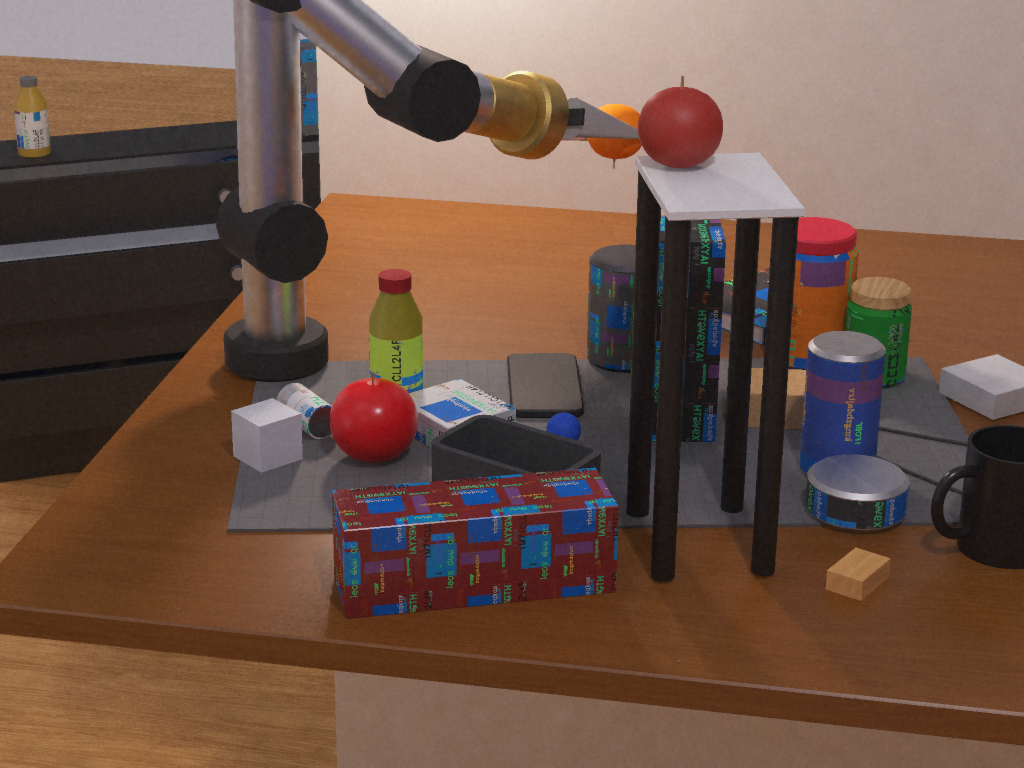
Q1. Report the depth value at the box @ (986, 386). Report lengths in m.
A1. Approx. 1.91 meters

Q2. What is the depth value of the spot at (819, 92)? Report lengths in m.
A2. Approx. 2.36 meters

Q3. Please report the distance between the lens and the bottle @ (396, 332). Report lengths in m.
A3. Approx. 1.85 meters

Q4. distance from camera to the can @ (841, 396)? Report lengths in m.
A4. Approx. 1.73 meters

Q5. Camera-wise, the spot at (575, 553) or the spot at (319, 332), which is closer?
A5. The spot at (575, 553)

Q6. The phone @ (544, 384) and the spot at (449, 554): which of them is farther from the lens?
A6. The phone @ (544, 384)

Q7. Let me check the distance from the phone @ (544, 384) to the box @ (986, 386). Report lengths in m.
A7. Approx. 0.42 meters

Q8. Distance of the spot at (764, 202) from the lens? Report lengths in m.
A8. Approx. 1.50 meters

